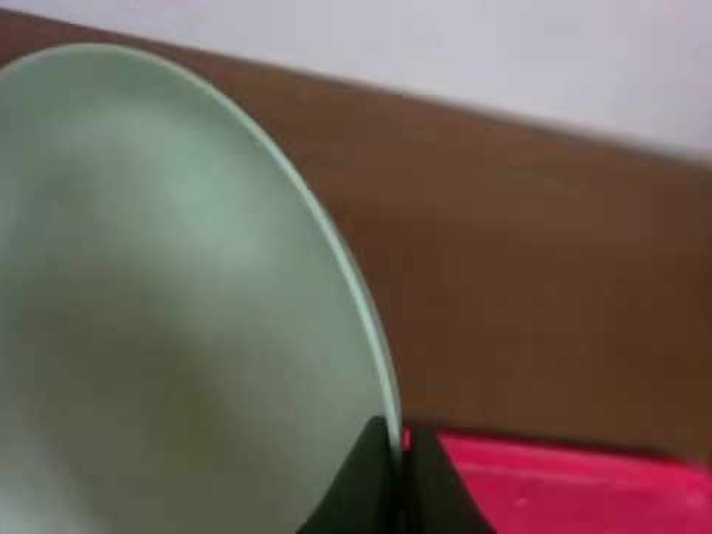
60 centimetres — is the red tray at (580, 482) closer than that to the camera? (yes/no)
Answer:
Yes
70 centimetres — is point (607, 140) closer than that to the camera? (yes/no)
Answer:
Yes
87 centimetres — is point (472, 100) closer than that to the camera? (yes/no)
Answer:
Yes
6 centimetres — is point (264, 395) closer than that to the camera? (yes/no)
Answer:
No
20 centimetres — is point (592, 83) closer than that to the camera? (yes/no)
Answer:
No
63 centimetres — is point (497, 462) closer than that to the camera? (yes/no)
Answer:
Yes
